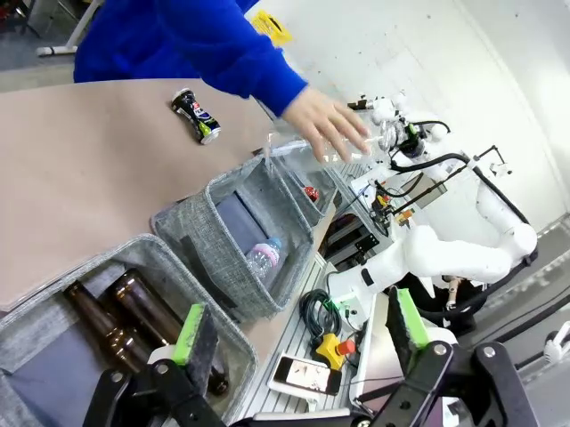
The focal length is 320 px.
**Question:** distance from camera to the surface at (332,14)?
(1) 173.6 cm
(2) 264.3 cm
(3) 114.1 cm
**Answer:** 2

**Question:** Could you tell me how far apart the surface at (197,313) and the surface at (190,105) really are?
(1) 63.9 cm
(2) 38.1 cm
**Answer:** 1

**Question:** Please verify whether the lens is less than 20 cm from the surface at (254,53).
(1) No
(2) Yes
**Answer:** 1

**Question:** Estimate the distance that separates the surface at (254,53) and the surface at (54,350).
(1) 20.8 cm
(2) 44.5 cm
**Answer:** 2

